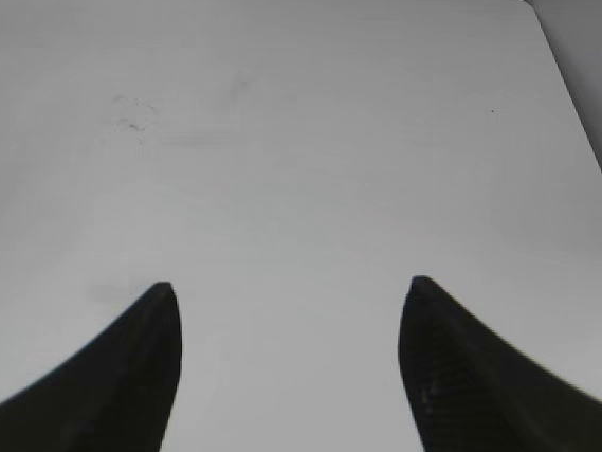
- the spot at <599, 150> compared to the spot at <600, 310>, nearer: the spot at <600, 310>
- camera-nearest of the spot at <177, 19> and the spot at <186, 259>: the spot at <186, 259>
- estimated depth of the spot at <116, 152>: 42 cm
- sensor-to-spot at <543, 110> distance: 50 cm
